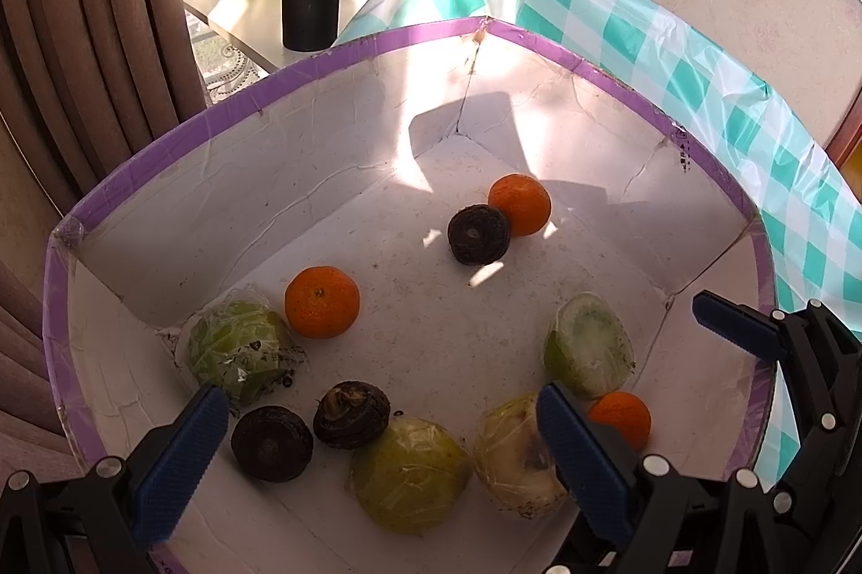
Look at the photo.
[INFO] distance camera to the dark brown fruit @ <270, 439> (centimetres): 16.1
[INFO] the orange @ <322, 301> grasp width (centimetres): 4.0
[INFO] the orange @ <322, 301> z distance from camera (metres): 0.194
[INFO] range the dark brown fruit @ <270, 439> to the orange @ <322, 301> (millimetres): 75
